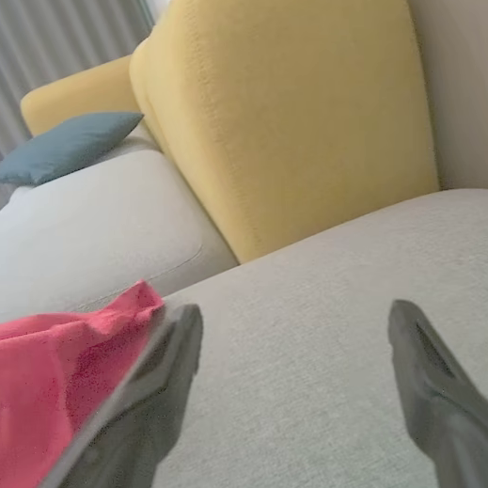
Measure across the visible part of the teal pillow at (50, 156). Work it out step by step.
Real size ≈ 51.8 cm
Endpoints: (3, 182), (132, 112)
Apparent size = √((132 - 3)² + (182 - 112)²) = 147 px
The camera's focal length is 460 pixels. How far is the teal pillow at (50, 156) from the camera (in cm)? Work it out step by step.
Depth = focal length · real size / apparent size = 460 · 51.8 / 147 = 162.1 cm
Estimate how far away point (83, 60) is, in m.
3.259
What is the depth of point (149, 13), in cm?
307.7
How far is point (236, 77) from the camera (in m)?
0.528
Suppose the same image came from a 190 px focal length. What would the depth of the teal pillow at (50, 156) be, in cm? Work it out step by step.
Depth = focal length · real size / apparent size = 190 · 51.8 / 147 = 67.0 cm
